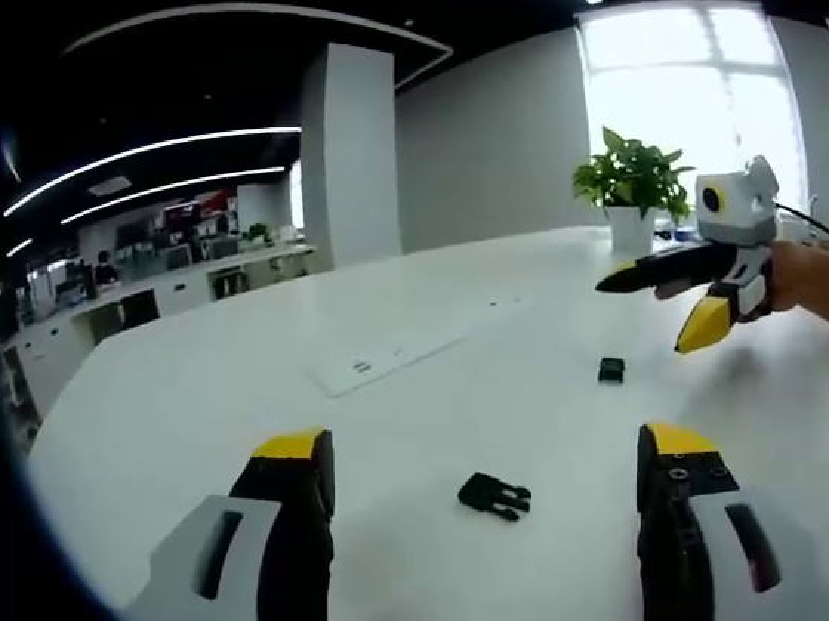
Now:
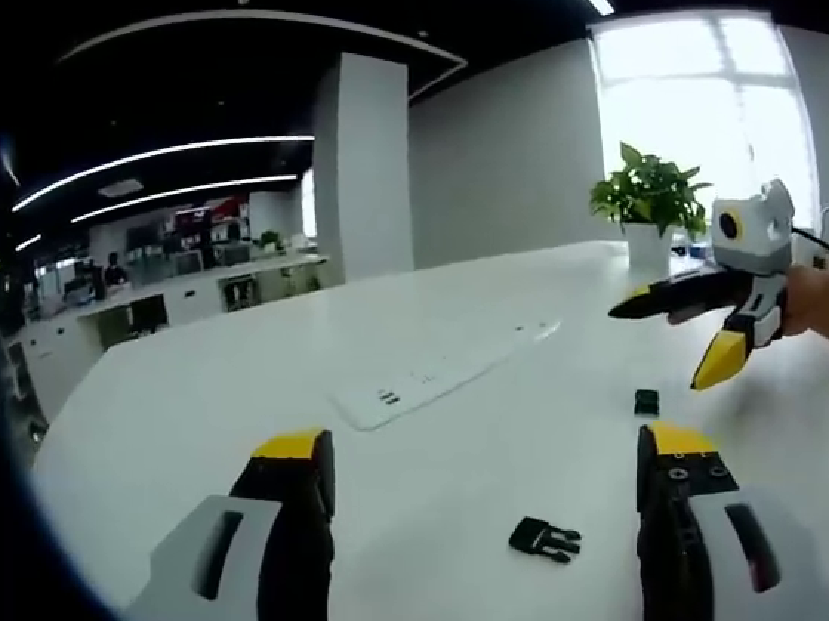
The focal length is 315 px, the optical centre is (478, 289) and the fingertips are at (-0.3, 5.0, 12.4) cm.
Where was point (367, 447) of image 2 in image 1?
[338, 414]
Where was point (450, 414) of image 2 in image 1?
[418, 381]
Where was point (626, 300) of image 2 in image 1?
[612, 275]
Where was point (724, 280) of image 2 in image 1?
[710, 254]
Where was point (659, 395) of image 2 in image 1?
[624, 363]
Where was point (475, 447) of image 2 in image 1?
[439, 409]
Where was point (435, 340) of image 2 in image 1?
[413, 316]
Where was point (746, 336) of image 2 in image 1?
[730, 302]
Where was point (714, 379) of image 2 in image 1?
[697, 343]
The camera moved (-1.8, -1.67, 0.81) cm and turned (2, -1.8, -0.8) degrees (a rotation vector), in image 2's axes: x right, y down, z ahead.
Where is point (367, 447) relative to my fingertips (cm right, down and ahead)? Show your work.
Same point in image 1: (338, 414)
Lens distortion: too large to triangulate
Depth by eye ≈ 19.1 cm
Right of the camera ≈ -7.7 cm
Down from the camera ≈ 11.0 cm
From the fingertips = (right, down, depth) - fingertips = (-7.7, 11.0, 19.1) - (-0.3, 5.0, 12.4) = (-7.4, 6.0, 6.7) cm
Between the fingers? no
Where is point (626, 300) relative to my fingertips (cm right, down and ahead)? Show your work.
Same point in image 1: (612, 275)
Lens distortion: too large to triangulate
Depth by eye ≈ 28.9 cm
Right of the camera ≈ 14.8 cm
Down from the camera ≈ 1.1 cm
From the fingertips = (right, down, depth) - fingertips = (14.8, 1.1, 28.9) - (-0.3, 5.0, 12.4) = (15.1, -3.9, 16.5) cm
Between the fingers? no
